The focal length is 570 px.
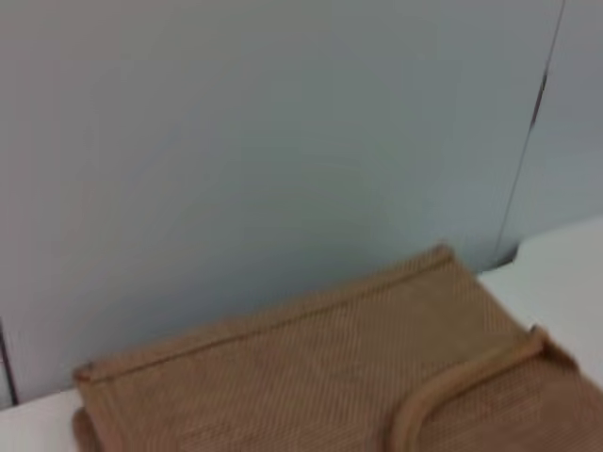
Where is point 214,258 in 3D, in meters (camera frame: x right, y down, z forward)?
(-0.049, 0.018, 0.349)

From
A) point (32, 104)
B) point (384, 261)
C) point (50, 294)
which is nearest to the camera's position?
point (32, 104)

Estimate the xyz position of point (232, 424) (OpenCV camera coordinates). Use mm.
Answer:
(-30, 94, 276)

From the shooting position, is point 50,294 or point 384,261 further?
point 384,261

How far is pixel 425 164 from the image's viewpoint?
1.355 ft

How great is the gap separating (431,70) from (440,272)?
0.13m

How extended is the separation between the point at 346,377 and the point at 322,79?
0.553ft

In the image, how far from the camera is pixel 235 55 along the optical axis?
297 mm

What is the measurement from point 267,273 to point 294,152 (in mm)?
85

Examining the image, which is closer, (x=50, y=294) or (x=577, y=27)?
(x=50, y=294)

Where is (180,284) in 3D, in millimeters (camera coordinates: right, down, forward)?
(-69, 34, 345)

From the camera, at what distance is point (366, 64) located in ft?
1.14

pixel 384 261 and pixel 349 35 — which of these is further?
pixel 384 261

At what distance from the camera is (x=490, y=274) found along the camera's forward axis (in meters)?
0.47

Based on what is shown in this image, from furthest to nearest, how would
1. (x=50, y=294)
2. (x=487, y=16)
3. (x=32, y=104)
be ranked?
(x=487, y=16) → (x=50, y=294) → (x=32, y=104)

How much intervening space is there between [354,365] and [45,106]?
0.20m

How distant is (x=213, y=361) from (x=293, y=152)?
13.0cm

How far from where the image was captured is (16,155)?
26.4cm

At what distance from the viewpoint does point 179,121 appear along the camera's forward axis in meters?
0.30

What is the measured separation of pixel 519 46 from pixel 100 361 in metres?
0.35

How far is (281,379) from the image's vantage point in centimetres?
30.1

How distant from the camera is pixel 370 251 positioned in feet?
1.39

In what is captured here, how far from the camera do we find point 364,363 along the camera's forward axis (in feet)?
1.03
